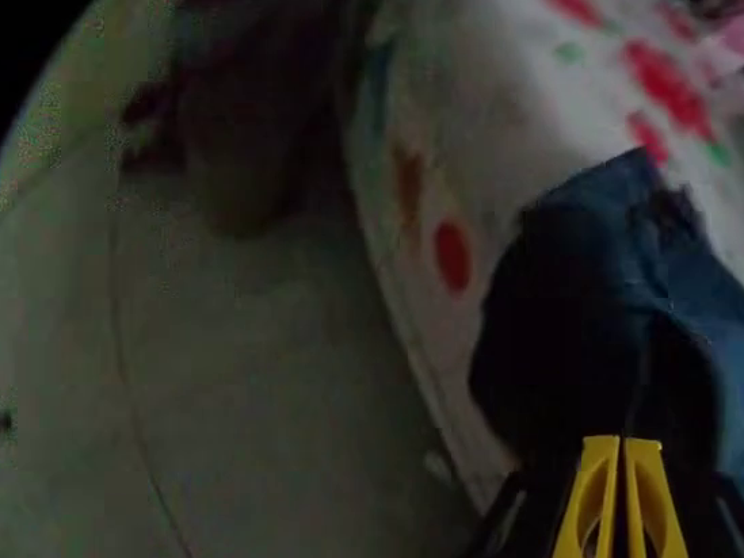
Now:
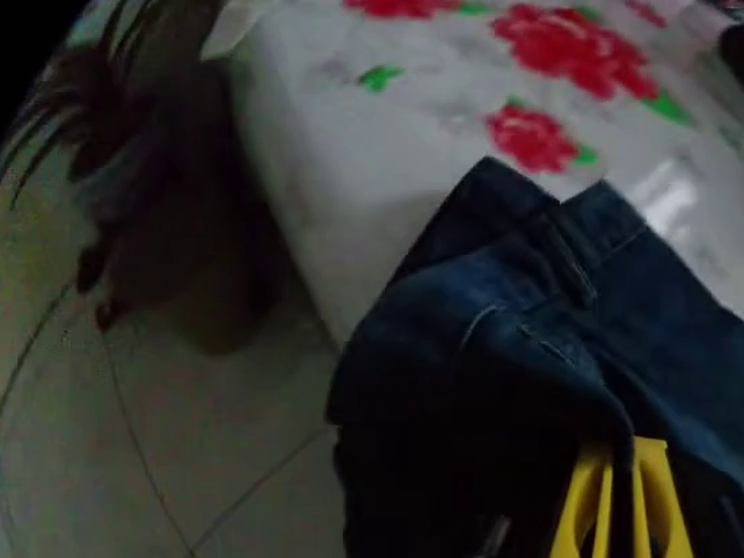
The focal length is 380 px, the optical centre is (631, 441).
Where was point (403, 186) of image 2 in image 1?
[586, 130]
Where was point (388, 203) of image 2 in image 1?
[577, 135]
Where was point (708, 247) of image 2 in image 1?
[729, 250]
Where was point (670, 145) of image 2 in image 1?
[716, 178]
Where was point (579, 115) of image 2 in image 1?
[672, 137]
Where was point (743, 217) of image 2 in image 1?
out of view
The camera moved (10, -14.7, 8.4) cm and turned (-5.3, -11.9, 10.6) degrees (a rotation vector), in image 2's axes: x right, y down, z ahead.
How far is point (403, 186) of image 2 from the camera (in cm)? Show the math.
Same point in image 1: (586, 130)
Lens distortion: too large to triangulate
Depth ≈ 17.6 cm
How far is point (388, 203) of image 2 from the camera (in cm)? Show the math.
Same point in image 1: (577, 135)
Lens distortion: too large to triangulate
Depth ≈ 17.2 cm
